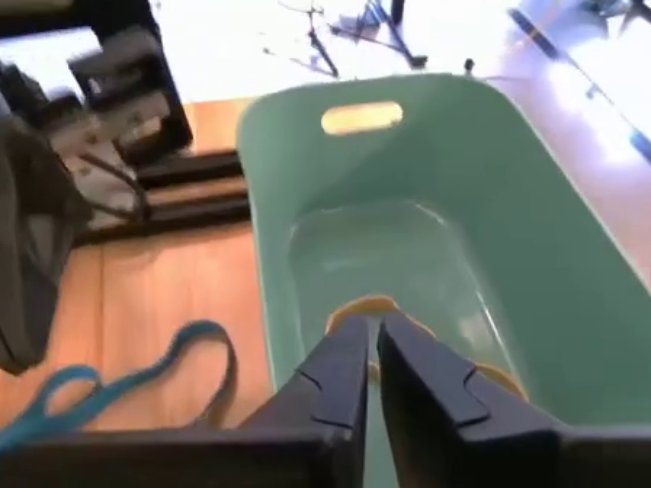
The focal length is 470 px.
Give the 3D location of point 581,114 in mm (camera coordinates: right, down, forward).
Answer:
(1088, -551, 1975)

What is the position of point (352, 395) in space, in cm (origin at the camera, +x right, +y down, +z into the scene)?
(0.4, 2.1, 6.5)

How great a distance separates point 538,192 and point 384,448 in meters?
0.184

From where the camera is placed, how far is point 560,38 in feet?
7.727

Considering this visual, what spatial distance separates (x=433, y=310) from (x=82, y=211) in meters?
0.242

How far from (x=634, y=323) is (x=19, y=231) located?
0.263 m

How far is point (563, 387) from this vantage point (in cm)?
27.8

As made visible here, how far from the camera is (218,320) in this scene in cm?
34.3

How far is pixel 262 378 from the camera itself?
315 millimetres

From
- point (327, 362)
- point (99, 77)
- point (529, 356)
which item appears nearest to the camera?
point (327, 362)

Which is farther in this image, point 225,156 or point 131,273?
point 225,156

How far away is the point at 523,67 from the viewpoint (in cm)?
219.1

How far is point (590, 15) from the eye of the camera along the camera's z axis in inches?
98.82

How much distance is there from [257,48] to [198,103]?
188.0 centimetres

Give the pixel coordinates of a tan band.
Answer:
[366,308]

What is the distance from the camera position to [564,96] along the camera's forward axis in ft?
6.731

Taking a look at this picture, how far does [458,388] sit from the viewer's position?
67mm

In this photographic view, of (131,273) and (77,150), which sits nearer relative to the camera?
(77,150)
